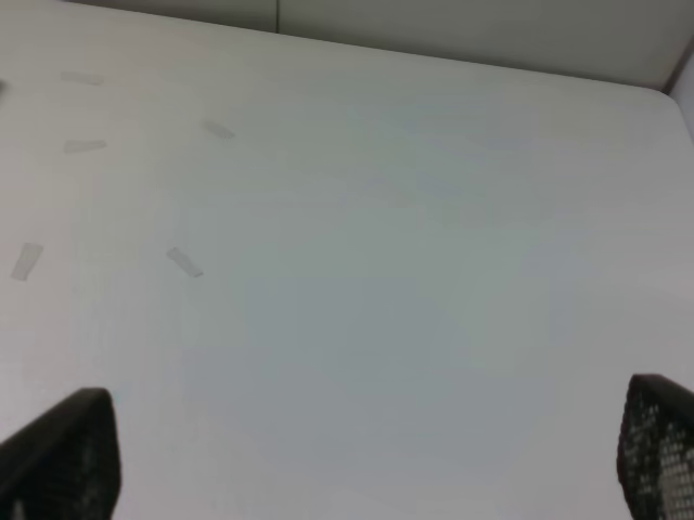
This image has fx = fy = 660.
Prompt: depth from camera for point (573,208)
In centimetres, please. Roughly is fine. Answer in JSON.
Response: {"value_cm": 56}

Prompt: Tell me the distance between point (2,178) and point (407,124). In centimetres, please. Roughly is fine. Answer in JSON.
Response: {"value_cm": 33}

Prompt: What is the direct line distance between point (425,483) and point (573,208), in centimetres? Roughly is fine. Answer in JSON.
Response: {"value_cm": 28}

Prompt: How far off is point (363,281) from whoever took this picture, in centimetres? Roughly is fine. Answer in JSON.
Response: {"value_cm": 48}

Prompt: Tell me the distance from the camera to point (78,172). In centimetres, please. Roughly is fine. Answer in JSON.
Response: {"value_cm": 50}

Prompt: How far are point (586,317) and point (78,172) from each other, in centimetres? Roughly is fine. Answer in JSON.
Response: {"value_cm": 39}

Prompt: How far from the camera would you say point (2,178) is, in centimetres? Roughly is fine. Answer in JSON.
Response: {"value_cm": 49}

Prompt: Is point (586,317) out past 96 centimetres from the camera? Answer in JSON.
Response: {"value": false}

